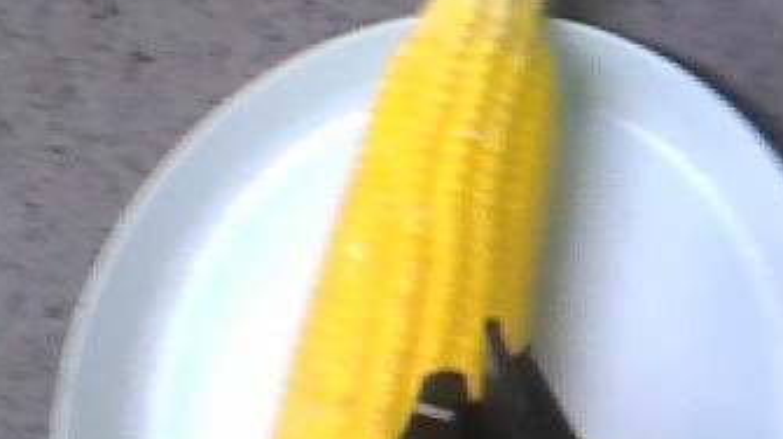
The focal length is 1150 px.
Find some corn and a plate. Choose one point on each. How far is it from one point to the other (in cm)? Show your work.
Corn: pixel (435, 239), depth ≈ 22.4 cm
Plate: pixel (695, 344), depth ≈ 25.3 cm
Offset in the image plane ≈ 6.2 cm
Depth offset = 25.3 - 22.4 = 2.9 cm
Total distance = √(offset in the image plane² + depth offset²) = √(6.2² + 2.9²) = 6.8 cm
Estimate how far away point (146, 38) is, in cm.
32.4
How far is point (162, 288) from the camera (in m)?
0.289
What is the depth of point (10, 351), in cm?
31.2
